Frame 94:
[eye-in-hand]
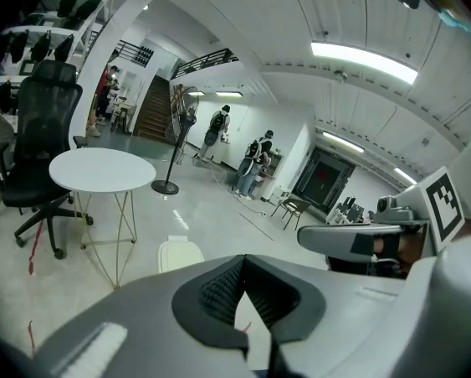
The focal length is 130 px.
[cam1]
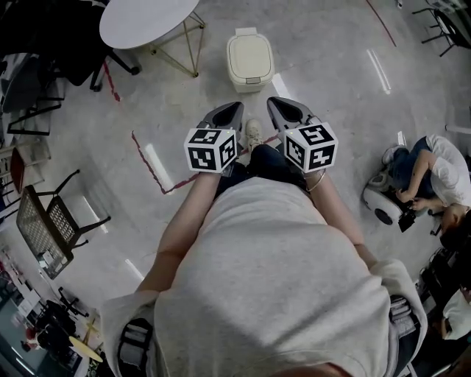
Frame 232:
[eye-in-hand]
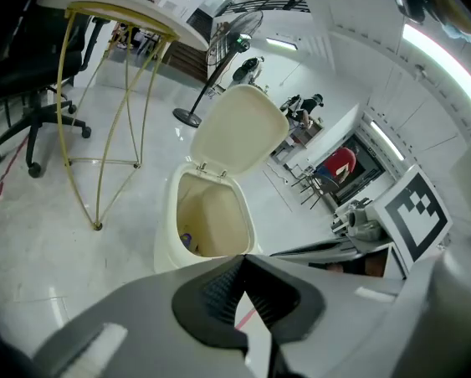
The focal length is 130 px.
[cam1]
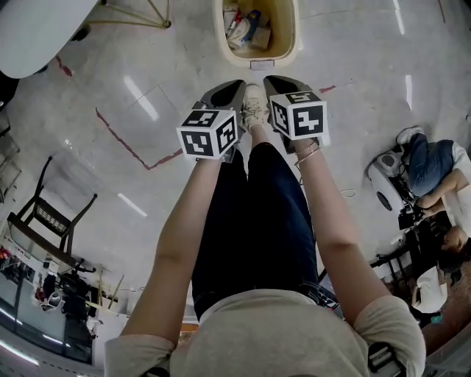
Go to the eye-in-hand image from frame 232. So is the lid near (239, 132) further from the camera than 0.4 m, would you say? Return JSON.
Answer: {"result": false}
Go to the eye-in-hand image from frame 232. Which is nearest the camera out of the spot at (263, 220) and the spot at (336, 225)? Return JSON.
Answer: {"result": "spot at (263, 220)"}
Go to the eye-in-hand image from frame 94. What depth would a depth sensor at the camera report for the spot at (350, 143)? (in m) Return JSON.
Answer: {"result_m": 2.40}
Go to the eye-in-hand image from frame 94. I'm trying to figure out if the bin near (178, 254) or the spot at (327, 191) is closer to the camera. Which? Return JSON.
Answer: {"result": "bin near (178, 254)"}
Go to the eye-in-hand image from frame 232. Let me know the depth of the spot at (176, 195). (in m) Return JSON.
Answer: {"result_m": 0.23}
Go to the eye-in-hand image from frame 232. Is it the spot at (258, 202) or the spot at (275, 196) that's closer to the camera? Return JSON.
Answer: {"result": "spot at (258, 202)"}
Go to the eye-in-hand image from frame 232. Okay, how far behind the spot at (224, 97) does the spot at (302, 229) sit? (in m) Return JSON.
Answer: {"result_m": 1.22}
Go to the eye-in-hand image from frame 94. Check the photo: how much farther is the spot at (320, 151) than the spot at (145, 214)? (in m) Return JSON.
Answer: {"result_m": 3.54}
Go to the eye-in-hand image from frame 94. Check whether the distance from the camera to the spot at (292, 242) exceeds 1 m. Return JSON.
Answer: {"result": true}
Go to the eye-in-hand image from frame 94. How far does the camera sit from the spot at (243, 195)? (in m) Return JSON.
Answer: {"result_m": 2.90}
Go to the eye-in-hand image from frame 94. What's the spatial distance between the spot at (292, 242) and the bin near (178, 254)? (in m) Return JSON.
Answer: {"result_m": 1.91}
